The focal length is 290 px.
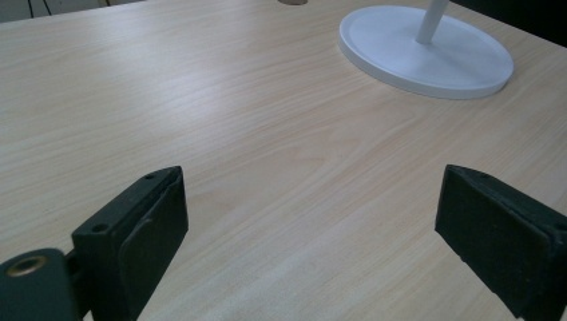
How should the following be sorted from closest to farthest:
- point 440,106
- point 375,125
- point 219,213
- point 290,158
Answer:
point 219,213 → point 290,158 → point 375,125 → point 440,106

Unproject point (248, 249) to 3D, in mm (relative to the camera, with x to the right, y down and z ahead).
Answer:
(-22, 54, 178)

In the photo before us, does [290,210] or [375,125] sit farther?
[375,125]

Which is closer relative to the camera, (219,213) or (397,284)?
(397,284)

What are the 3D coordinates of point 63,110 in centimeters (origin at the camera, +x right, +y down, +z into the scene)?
(-18.8, -4.3, 24.6)

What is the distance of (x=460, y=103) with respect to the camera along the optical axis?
29.6 cm

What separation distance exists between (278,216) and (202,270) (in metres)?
0.06

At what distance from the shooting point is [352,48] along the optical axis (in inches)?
13.05

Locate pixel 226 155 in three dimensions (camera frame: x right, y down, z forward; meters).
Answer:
(-0.044, -0.004, 0.226)

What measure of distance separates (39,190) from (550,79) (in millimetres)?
516

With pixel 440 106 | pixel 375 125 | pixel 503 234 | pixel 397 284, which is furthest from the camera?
pixel 440 106

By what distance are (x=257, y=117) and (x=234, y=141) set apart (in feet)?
0.12

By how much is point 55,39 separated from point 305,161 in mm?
315

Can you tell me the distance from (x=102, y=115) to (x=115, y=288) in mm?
230

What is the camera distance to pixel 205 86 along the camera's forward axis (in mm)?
283

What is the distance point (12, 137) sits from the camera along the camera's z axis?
223 mm

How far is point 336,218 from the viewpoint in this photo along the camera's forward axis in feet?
0.65

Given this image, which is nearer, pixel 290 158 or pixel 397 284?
pixel 397 284

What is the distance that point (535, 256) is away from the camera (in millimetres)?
61

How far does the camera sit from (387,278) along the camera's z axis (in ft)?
0.57

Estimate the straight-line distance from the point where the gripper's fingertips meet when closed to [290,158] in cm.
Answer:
11.7

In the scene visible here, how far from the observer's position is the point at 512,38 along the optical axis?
41.1 centimetres

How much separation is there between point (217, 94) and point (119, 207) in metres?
0.22

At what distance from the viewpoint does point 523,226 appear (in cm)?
6.4

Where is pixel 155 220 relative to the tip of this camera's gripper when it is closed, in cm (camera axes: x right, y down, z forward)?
(-4.2, 0.8, -4.1)

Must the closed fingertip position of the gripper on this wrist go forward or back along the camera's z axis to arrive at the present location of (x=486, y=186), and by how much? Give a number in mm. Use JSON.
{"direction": "back", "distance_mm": 35}

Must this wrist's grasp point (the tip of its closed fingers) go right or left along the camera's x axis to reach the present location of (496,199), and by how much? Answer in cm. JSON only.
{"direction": "right", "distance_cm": 4.4}
